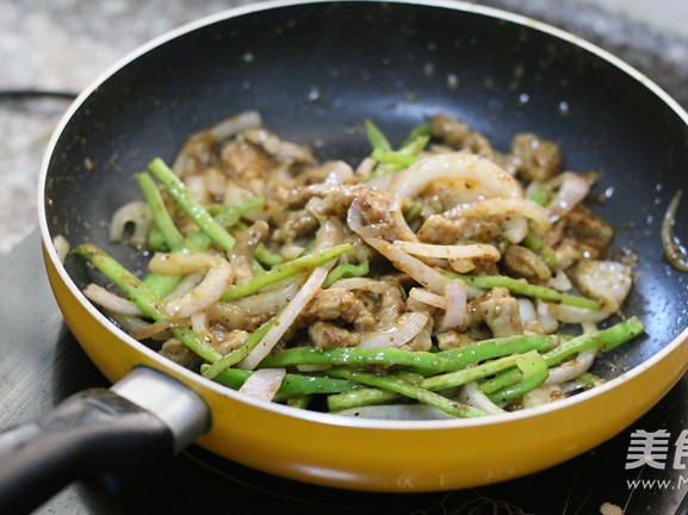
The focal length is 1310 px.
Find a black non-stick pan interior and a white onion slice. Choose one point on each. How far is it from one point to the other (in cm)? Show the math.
Black non-stick pan interior: at (398, 92), depth ≈ 58.7 cm
White onion slice: at (454, 171), depth ≈ 50.0 cm
Offset in the image plane ≈ 4.6 cm
Depth offset = 58.7 - 50.0 = 8.7 cm
Total distance = √(offset in the image plane² + depth offset²) = √(4.6² + 8.7²) = 9.8 cm
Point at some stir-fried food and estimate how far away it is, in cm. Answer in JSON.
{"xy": [371, 270], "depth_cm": 47.8}
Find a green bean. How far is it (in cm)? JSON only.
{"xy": [409, 357], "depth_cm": 43.7}
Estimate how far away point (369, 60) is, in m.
0.583
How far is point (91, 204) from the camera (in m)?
0.510
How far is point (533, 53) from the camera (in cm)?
56.3
